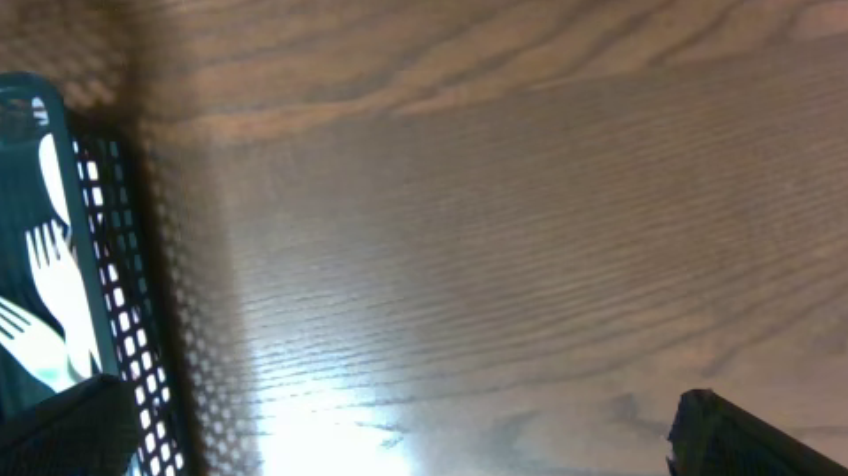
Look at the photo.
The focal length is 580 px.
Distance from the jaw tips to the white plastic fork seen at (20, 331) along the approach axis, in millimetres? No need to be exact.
Approx. 186 millimetres.
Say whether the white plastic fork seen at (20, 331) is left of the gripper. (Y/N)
Y
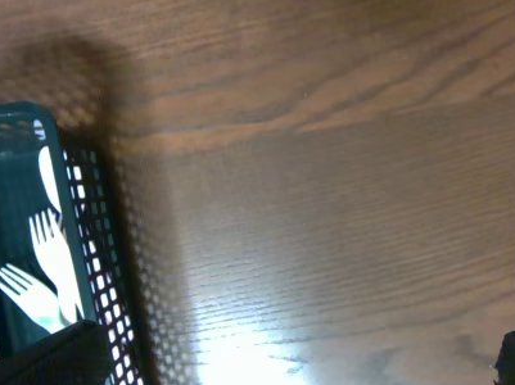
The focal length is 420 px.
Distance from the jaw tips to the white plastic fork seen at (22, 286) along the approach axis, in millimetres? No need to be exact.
Approx. 186 millimetres.
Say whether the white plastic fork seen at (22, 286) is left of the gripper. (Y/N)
Y
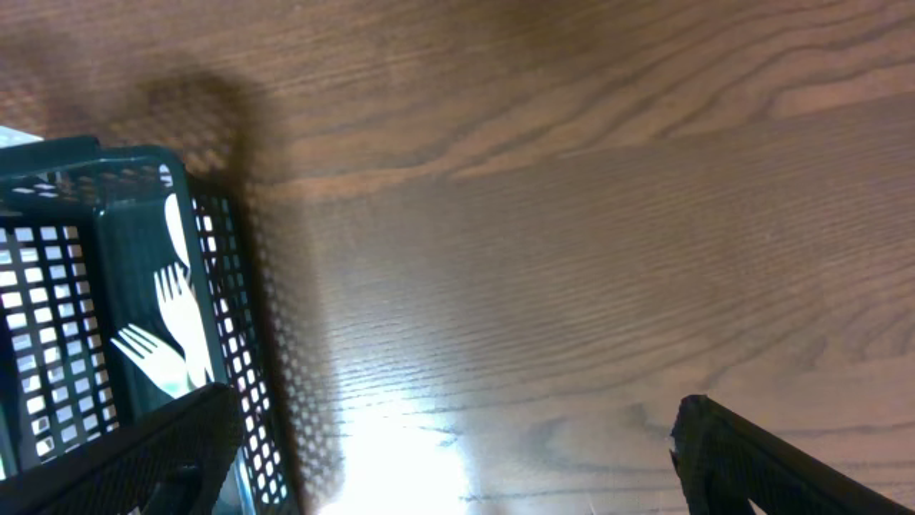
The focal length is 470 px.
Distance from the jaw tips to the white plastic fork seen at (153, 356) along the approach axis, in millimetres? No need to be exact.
Approx. 184 millimetres.
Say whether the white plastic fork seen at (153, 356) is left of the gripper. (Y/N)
Y
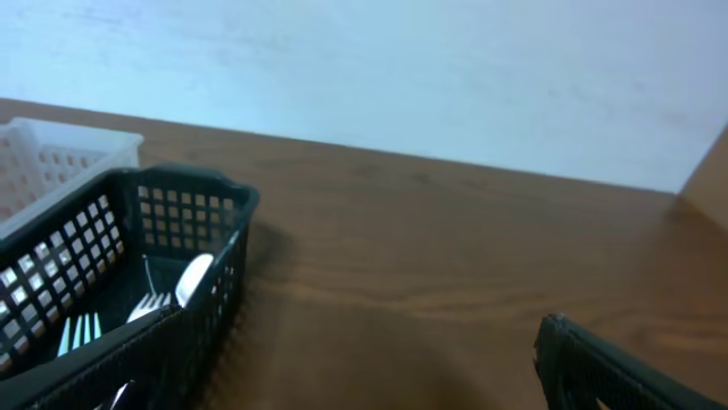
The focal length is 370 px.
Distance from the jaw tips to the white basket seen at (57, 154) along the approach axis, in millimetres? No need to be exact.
Approx. 264 millimetres.
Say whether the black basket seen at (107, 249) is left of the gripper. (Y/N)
Y
